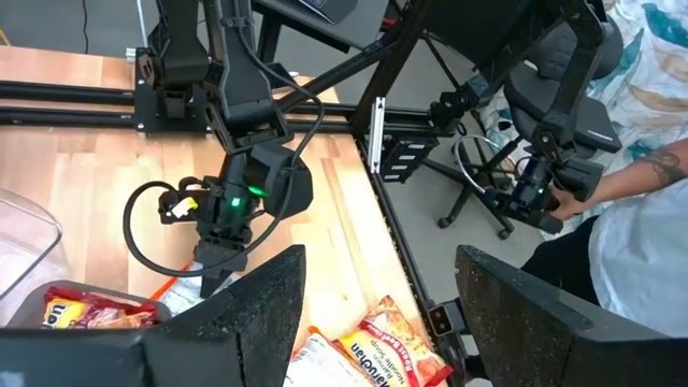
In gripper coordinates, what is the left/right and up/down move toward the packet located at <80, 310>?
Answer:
Left 289 millimeters; down 178 millimeters.
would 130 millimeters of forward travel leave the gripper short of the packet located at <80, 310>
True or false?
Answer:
True.
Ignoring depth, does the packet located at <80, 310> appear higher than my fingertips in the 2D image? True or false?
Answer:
False.
